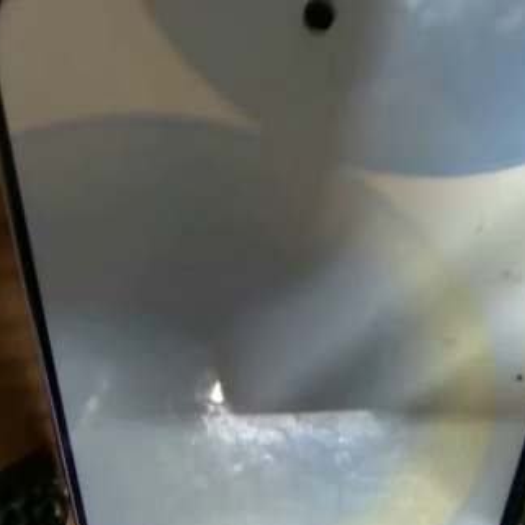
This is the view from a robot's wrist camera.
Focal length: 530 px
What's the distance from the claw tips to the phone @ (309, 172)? 5.7 centimetres
